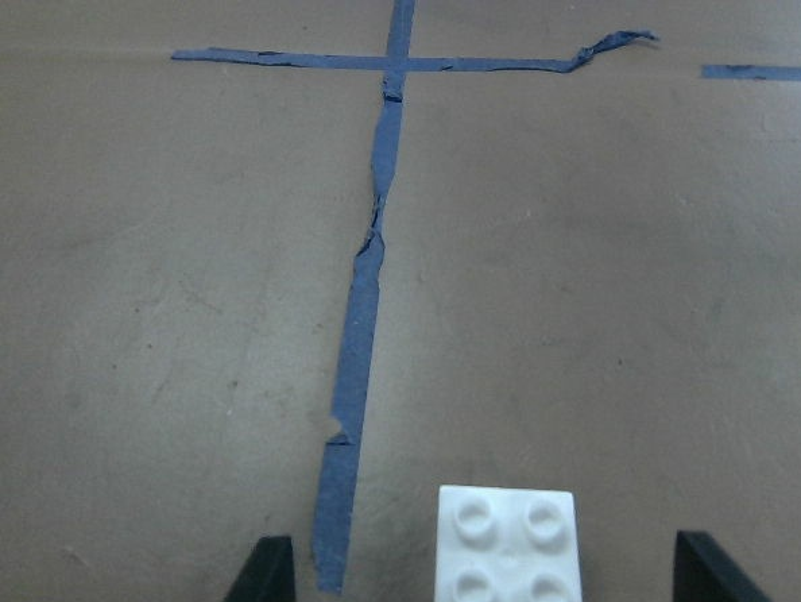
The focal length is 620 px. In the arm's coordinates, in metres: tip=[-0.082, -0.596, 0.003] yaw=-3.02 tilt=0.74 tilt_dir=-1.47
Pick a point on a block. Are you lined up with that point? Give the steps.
Block: at (507, 579)
Spot straight below the gripper: (481, 554)
Offset right in the image ≈ 0.004 m
Offset up in the image ≈ -0.013 m
Image right, in the arm's axes = (cos(yaw), sin(yaw)) = (cos(-3.02), sin(-3.02)) = (-0.993, -0.121)
Image up, in the arm's axes = (-sin(yaw), cos(yaw)) = (0.121, -0.993)
Move = offset right × image right + offset up × image up = 0.004 × (-0.993, -0.121) + (-0.013) × (0.121, -0.993) = (-0.006, 0.012) m
New position = tip + move = (-0.082, -0.596) + (-0.006, 0.012) = (-0.088, -0.584) m
Length of the move = √((-0.006)² + 0.012²) = 0.013 m
Lined up (within 0.02 m)? 0.013 < 0.02, so yes
